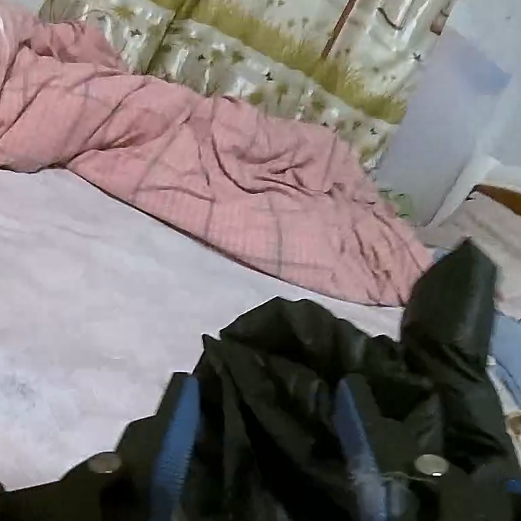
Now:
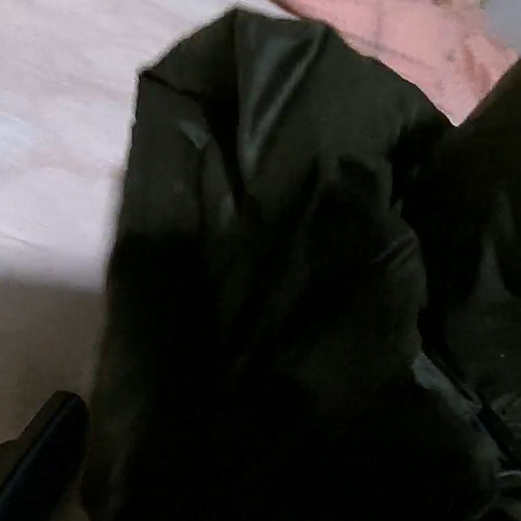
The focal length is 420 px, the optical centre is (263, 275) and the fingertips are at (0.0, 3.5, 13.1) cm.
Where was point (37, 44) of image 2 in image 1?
[54, 323]
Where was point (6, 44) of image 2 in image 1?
[35, 325]
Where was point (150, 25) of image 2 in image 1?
[120, 297]
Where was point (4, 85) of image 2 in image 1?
[48, 361]
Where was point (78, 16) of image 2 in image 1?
[71, 294]
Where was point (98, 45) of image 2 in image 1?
[91, 320]
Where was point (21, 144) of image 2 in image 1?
[73, 402]
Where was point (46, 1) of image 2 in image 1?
[47, 281]
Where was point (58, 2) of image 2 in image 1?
[55, 281]
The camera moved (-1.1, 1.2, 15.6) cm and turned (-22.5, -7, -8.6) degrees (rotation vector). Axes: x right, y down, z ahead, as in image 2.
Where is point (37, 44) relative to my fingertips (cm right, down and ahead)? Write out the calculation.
Same point in image 1: (54, 323)
Lens distortion: too large to triangulate
Depth by eye ≈ 17.4 cm
Right of the camera ≈ -12.0 cm
Down from the camera ≈ -12.2 cm
Offset = (right, down, depth) − fingertips = (-12.0, -12.2, 17.4) − (0.0, 3.5, 13.1) = (-12.0, -15.7, 4.3) cm
Is that point where the fingertips would close? no
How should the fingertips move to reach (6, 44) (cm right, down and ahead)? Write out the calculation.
Same point in image 1: (35, 325)
Lens distortion: too large to triangulate
Depth by eye ≈ 16.1 cm
Right of the camera ≈ -13.2 cm
Down from the camera ≈ -11.8 cm
Offset = (right, down, depth) − fingertips = (-13.2, -11.8, 16.1) − (0.0, 3.5, 13.1) = (-13.2, -15.3, 3.0) cm
Is that point where the fingertips would close? no
